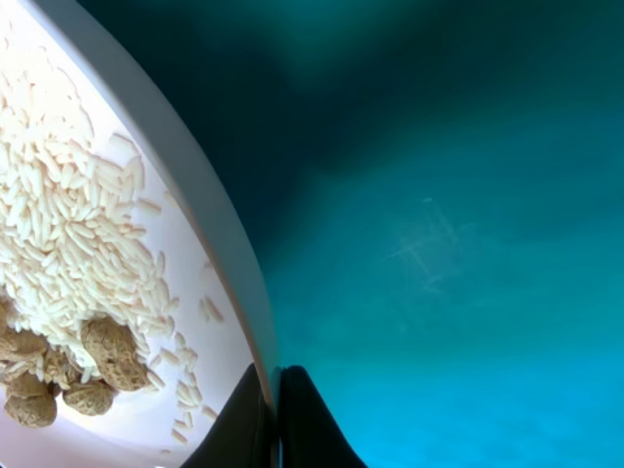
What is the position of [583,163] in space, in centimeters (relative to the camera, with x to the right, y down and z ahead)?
(6.1, -1.6, 10.1)

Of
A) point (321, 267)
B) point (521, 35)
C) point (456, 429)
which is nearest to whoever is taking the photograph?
point (521, 35)

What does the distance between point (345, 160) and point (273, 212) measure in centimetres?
3.1

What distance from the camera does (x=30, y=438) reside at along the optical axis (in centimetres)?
15.1

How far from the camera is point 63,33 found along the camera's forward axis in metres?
0.057

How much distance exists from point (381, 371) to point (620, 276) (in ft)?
0.276

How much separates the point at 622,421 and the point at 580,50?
11.7 cm

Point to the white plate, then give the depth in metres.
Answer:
[200,195], 0.068 metres

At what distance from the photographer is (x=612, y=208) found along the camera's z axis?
104 mm

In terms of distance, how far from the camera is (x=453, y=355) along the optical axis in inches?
5.80

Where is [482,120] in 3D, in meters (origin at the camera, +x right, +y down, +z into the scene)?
(0.040, -0.027, 0.102)

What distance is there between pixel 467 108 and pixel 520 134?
13 millimetres

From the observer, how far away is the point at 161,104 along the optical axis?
2.69 inches

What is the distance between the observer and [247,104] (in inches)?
4.65

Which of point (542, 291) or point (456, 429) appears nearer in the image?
point (542, 291)

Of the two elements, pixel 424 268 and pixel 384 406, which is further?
pixel 384 406

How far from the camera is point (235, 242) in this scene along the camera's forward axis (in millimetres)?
73

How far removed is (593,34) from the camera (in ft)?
0.285

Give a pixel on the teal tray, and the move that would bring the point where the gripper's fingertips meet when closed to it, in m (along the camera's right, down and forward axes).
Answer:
(484, 195), offset (0.053, -0.044, 0.018)
